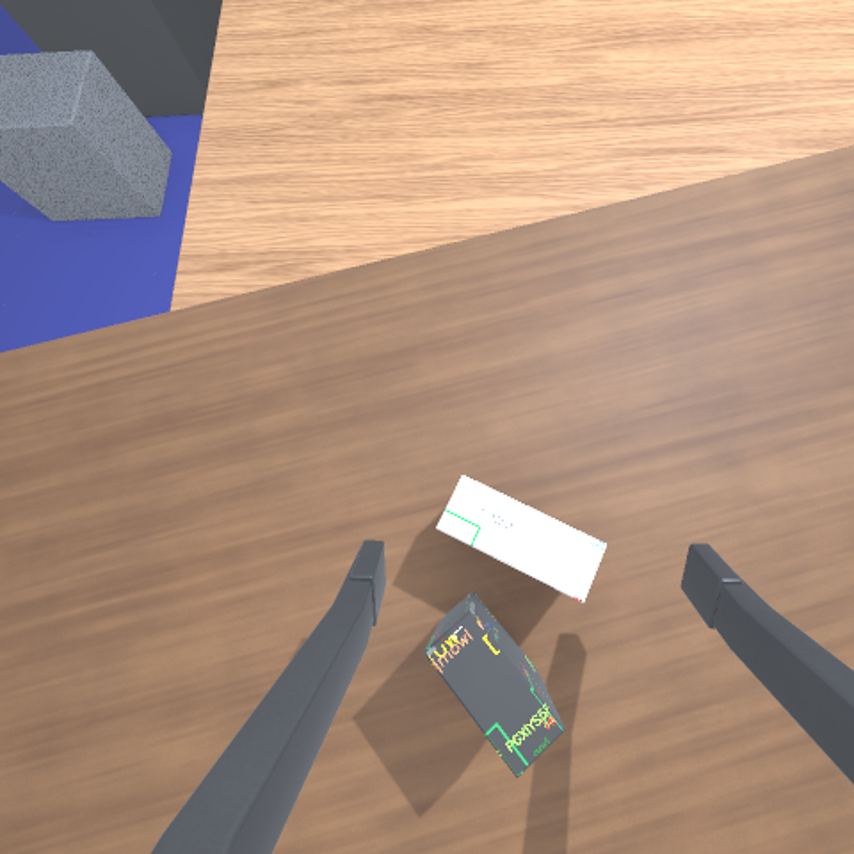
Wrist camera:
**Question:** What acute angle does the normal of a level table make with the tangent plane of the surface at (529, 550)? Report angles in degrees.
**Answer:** approx. 90 degrees

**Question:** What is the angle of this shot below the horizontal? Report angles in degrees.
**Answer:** approx. 73 degrees

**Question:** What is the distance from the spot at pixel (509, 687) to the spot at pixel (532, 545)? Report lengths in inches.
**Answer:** approx. 2.0 inches

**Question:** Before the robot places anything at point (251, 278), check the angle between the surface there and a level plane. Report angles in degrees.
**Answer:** approx. 0 degrees

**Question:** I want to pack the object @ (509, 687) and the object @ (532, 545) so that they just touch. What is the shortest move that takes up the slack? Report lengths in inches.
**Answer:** approx. 0.7 inches

